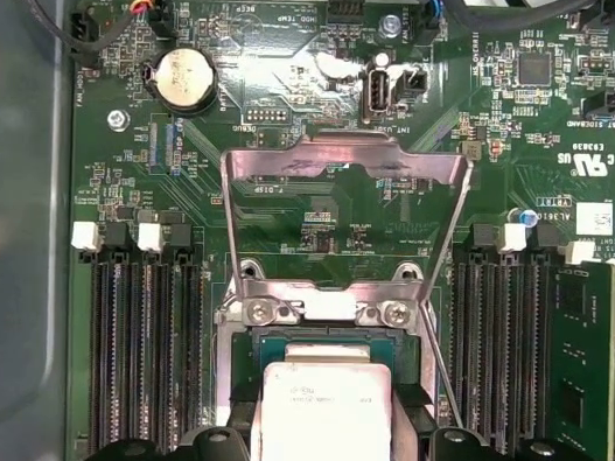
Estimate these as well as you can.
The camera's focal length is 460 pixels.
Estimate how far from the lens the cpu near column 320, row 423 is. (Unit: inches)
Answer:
Roughly 5.9in from the viewpoint.
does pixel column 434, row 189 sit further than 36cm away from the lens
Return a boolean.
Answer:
false
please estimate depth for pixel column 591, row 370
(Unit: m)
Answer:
Pixel column 591, row 370 sits about 0.139m away.
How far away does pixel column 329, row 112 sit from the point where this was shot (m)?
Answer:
Close to 0.163m.
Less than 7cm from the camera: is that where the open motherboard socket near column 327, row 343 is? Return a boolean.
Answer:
false
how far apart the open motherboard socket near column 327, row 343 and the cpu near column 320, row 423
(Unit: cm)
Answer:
I'd say 2.5cm.
